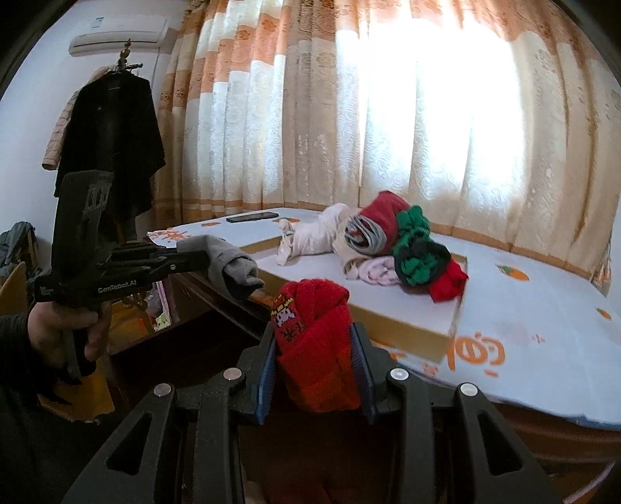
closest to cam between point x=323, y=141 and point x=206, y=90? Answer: point x=323, y=141
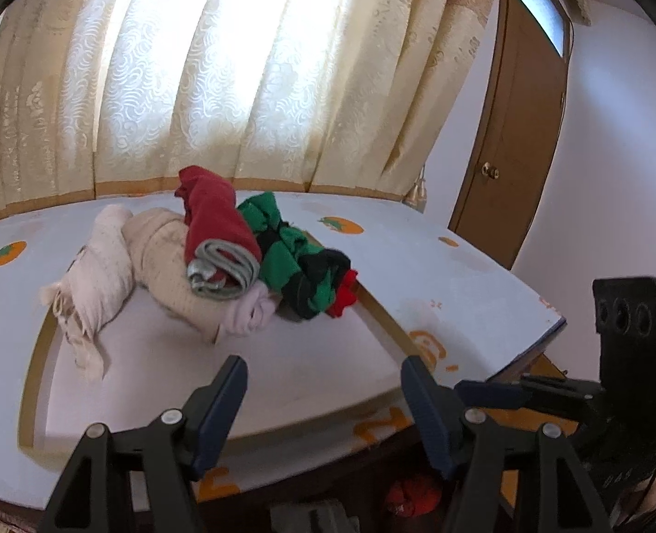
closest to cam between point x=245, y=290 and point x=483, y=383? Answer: point x=483, y=383
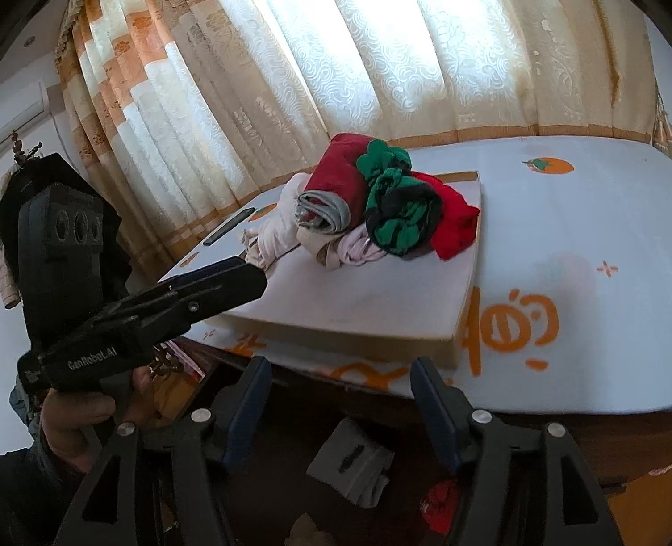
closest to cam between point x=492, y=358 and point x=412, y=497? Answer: point x=492, y=358
